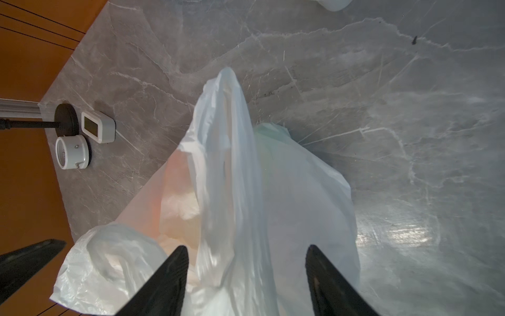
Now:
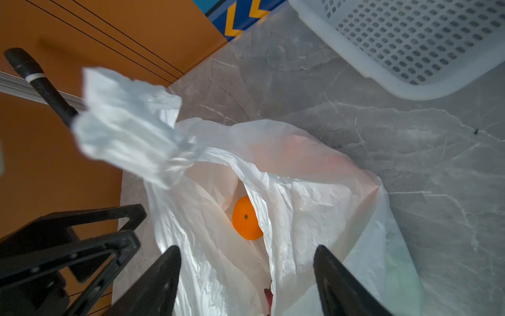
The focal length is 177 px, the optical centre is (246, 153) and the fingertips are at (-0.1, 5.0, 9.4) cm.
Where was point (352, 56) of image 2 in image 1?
out of view
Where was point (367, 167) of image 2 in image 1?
[300, 112]
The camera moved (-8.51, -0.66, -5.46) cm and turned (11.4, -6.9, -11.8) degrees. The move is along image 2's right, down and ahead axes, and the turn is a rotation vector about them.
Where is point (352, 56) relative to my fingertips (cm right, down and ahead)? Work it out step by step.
Match in image 1: out of view, so can't triangulate
Depth ≈ 20.8 cm
Right of the camera ≈ 12.5 cm
Down from the camera ≈ -10.6 cm
From the fingertips = (right, down, depth) − fingertips = (12.5, -10.6, 20.8) − (-0.1, 5.0, 9.4) = (12.6, -15.6, 11.4) cm
Between the fingers? no
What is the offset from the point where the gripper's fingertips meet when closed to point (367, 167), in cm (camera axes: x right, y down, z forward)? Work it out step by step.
Match in image 1: (300, 112)
Lens distortion: small
Corrected for the turn = (300, 112) rotated by (-11.4, 6.9, 11.8) degrees = (327, 161)
Shift in x = 327 − 367 = -40 px
Pixels from centre = 327 − 246 = 81 px
Depth = (focal length × move right − pixels from centre × move ahead) / shift = (177 × (-8.51) − 81 × (-5.46)) / (-40) = (-1506.27 − (-442.26)) / (-40) = -1064.01 / (-40) = 26.6 cm
Right of the camera = (x − centre x) × depth / focal length = (367 − 246) × 26.6 / 177 = 18.2 cm
Down from the camera = (y − centre y) × depth / focal length = (167 − 153) × 26.6 / 177 = 2.1 cm
From the fingertips = (right, down, depth) − fingertips = (18.2, 2.1, 26.6) − (-0.1, 5.0, 9.4) = (18.3, -2.9, 17.2) cm
Between the fingers? no
